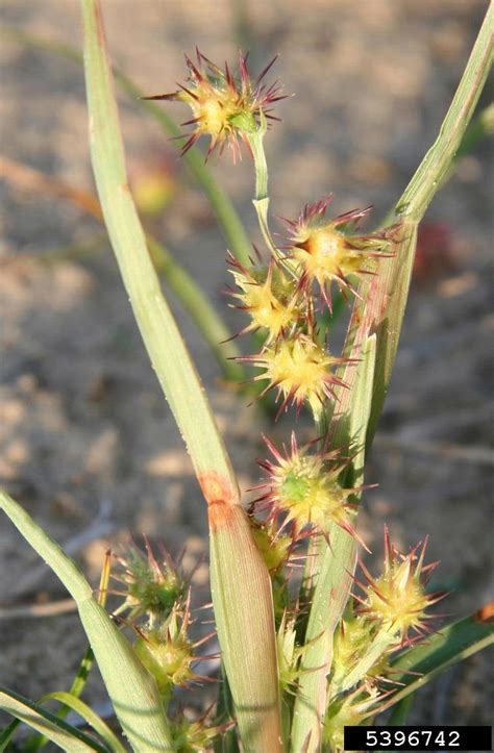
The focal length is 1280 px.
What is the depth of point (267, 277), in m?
0.099
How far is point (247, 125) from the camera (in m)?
0.098
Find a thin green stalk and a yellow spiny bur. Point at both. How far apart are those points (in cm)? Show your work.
Thin green stalk: at (264, 193), depth ≈ 10.0 cm
Yellow spiny bur: at (223, 102), depth ≈ 9.7 cm
Gap across the image ≈ 0.7 cm
Depth gap = 10.0 − 9.7 = 0.3 cm
Total distance = √(gap across the image² + depth gap²) = √(0.7² + 0.3²) = 0.8 cm
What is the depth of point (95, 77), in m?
0.098
